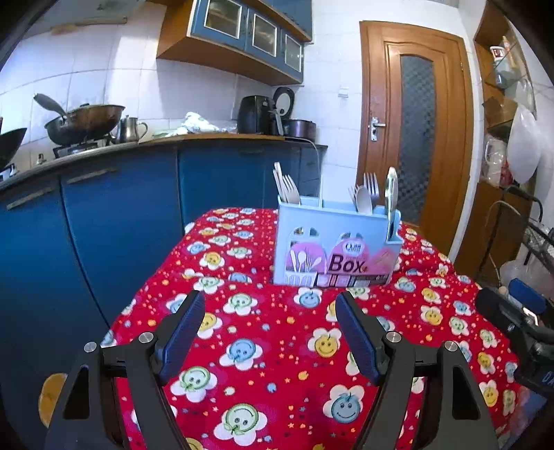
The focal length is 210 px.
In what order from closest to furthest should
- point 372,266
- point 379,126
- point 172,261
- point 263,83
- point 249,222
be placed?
point 372,266 < point 172,261 < point 249,222 < point 379,126 < point 263,83

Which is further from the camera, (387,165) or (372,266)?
(387,165)

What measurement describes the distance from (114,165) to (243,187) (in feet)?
1.858

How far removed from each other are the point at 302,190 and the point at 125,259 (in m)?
1.161

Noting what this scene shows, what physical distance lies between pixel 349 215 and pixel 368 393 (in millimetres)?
199

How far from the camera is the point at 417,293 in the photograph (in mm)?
261

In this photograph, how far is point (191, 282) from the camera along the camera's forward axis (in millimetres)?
276

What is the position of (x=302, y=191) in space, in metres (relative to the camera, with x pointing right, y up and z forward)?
(0.207, 0.309, 1.424)

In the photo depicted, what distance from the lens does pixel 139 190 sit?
0.520 meters

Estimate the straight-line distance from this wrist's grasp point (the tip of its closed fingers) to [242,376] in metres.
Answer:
0.098

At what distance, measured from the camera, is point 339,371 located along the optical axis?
165mm

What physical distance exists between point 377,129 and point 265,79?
3.035 feet

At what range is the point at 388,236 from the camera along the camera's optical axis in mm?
305

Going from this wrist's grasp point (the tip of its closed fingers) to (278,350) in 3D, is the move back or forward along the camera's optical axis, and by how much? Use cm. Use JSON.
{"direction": "forward", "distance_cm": 6.0}

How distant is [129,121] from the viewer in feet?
2.296

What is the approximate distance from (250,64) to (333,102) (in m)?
0.695

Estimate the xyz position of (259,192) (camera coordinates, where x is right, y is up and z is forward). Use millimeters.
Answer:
(-62, 212, 1017)

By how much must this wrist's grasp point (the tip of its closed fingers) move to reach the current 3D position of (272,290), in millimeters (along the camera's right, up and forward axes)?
(1, -35, 146)

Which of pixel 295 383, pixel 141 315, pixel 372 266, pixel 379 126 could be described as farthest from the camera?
pixel 379 126

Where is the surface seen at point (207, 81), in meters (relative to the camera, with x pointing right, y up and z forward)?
(-0.412, 0.983, 1.044)

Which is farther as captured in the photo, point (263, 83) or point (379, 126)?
point (263, 83)

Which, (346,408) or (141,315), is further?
(141,315)

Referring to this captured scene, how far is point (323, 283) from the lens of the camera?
0.939 feet

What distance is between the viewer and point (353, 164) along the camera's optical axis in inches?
57.45

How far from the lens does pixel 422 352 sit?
6.0 centimetres

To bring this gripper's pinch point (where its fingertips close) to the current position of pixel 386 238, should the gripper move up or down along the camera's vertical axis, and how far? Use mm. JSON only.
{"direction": "up", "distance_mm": 33}

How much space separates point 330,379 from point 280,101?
168.2 centimetres
